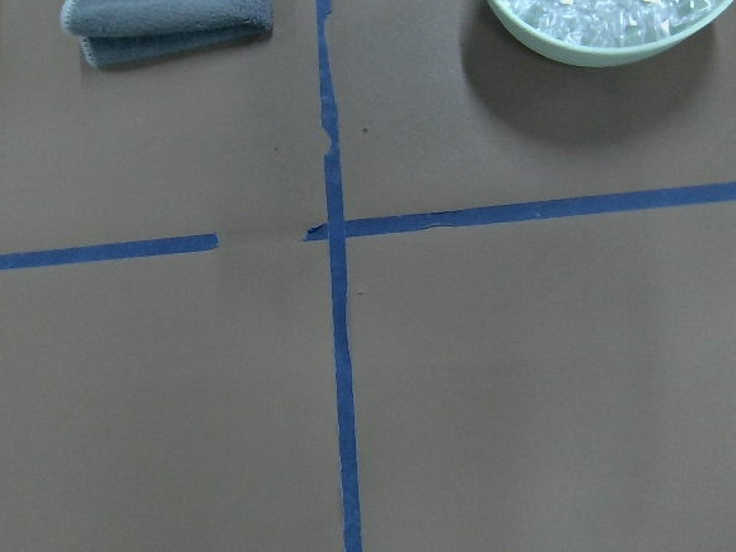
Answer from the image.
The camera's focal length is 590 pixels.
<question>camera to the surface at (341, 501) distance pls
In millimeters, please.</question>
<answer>about 327 millimetres</answer>
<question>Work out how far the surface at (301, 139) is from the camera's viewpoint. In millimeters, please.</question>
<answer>about 350 millimetres</answer>
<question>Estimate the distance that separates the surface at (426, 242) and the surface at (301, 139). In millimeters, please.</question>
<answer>about 97 millimetres</answer>
